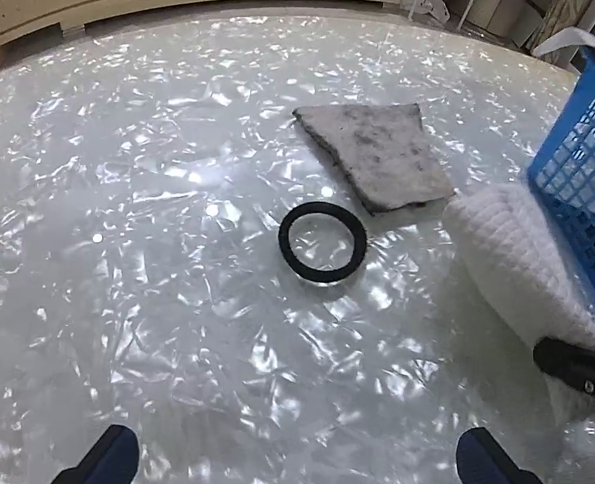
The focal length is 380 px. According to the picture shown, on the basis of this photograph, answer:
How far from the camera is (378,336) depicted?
179 millimetres

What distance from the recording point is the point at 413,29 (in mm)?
396

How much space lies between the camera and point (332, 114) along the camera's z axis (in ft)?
0.83

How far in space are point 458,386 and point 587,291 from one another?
149mm

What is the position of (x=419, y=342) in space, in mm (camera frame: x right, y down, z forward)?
(63, 49, 180)

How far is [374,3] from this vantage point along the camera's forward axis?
151.2 centimetres

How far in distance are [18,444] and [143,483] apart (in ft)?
0.23

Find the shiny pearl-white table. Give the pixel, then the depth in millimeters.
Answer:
(104, 273), 177 millimeters

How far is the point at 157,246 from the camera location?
0.621 feet

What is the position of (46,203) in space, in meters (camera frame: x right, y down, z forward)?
(-0.153, -0.031, 0.196)

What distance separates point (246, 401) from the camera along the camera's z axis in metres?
0.15

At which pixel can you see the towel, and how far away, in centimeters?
(381,154), 23.5 centimeters

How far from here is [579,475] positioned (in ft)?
0.48

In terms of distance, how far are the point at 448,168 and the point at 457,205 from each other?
0.326ft

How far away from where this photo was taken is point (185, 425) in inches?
5.64

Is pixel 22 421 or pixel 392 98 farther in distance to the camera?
pixel 392 98

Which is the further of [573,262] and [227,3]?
[227,3]

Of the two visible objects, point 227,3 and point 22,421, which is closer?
point 22,421

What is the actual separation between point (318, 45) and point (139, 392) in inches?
12.80
